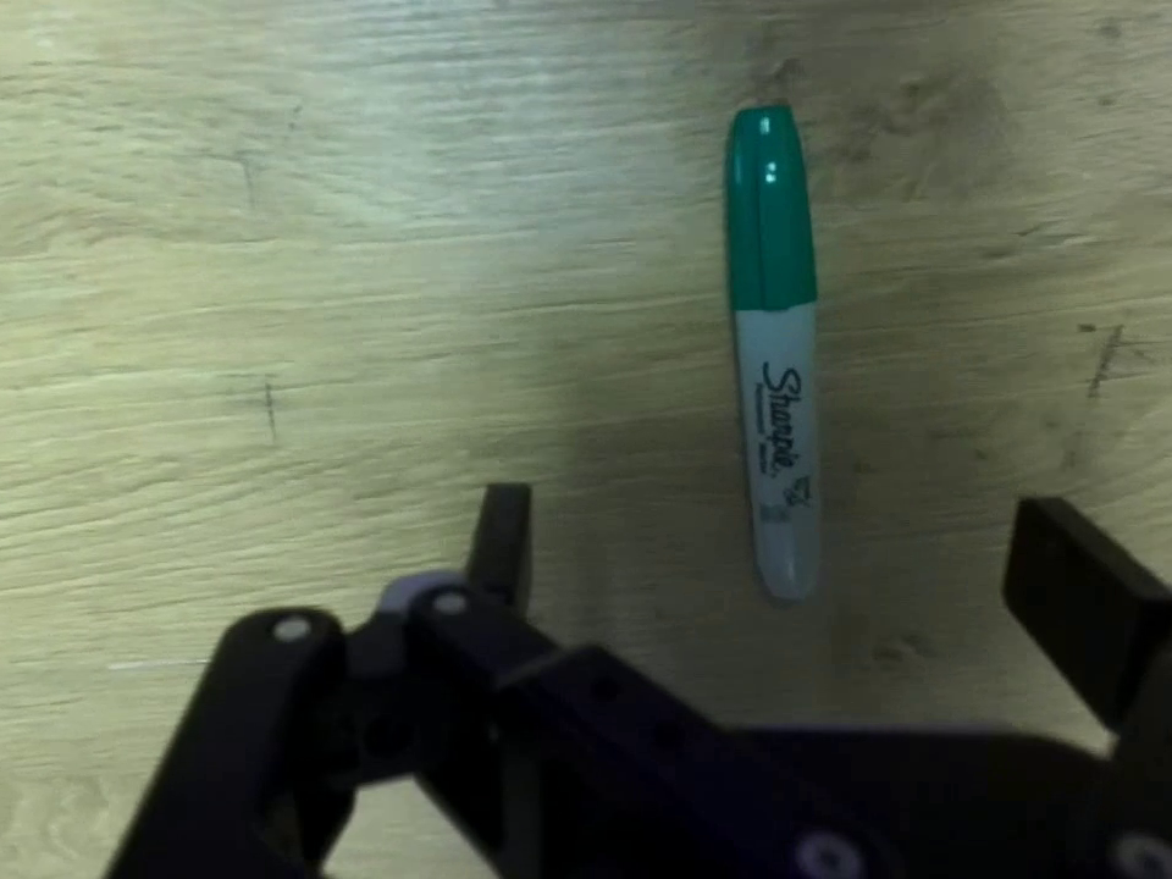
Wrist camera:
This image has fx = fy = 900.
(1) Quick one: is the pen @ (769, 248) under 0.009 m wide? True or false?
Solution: False.
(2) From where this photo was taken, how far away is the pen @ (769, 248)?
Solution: The camera is 23.8 cm from the pen @ (769, 248).
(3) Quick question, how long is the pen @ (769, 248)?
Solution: About 14.3 cm.
